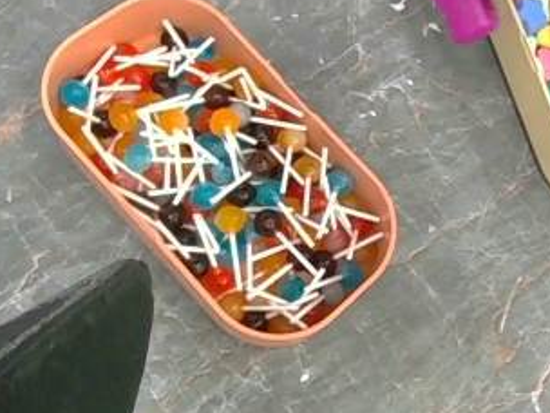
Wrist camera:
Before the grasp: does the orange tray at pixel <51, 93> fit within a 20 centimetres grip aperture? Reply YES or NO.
YES.
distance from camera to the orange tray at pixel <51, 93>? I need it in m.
0.381 metres.
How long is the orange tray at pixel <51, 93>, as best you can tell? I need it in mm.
193 millimetres.
